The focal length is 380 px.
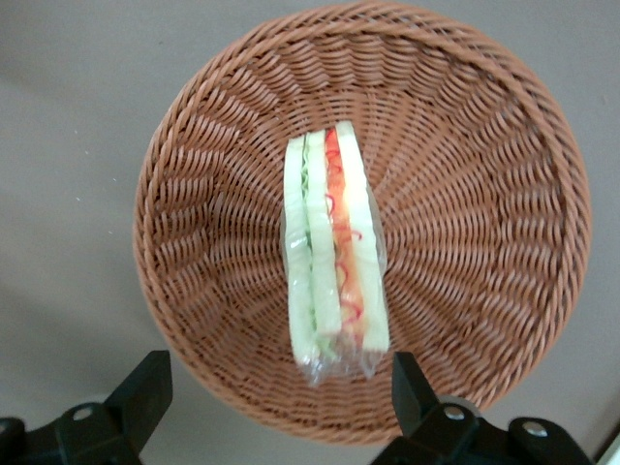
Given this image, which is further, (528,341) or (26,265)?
(26,265)

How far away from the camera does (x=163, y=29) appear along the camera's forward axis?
27.2 cm

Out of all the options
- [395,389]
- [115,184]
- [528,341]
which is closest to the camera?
[395,389]

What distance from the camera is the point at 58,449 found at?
0.306 feet

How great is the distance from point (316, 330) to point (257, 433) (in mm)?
216

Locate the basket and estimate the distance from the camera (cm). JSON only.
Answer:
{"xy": [484, 194], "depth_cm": 27.0}

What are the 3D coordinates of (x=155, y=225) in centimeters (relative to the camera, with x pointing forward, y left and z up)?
(25.1, 10.5, 0.8)

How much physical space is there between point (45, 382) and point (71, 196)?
177 millimetres

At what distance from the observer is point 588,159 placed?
0.27m

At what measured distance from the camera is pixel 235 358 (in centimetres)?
28.7

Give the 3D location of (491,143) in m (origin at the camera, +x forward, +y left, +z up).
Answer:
(0.252, -0.120, 0.063)

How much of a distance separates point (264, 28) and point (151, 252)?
0.517 ft

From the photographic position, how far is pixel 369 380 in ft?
0.98

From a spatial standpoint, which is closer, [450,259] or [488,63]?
[488,63]

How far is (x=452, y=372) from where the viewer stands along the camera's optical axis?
277 mm

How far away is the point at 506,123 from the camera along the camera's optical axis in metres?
0.23

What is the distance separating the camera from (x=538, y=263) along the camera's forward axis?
0.817 feet

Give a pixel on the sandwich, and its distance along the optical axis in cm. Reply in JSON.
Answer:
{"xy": [334, 262], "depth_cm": 19.1}

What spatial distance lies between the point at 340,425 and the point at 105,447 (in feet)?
0.74
